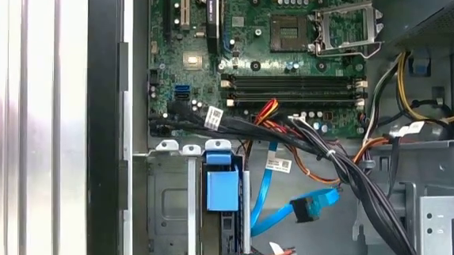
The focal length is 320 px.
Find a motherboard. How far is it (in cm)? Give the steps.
Position in the image: (239, 31)
Edges: (149, 42), (354, 46)
Span in pixels = √((354 - 149)² + (46 - 42)²) = 205 px
Physical span ≈ 22.6 cm
Distance from the camera = focal length × physical span / span in pixels = 320 × 22.6 / 205 = 35.3 cm
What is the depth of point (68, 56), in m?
0.37
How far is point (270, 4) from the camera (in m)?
0.36
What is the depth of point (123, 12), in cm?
20.4
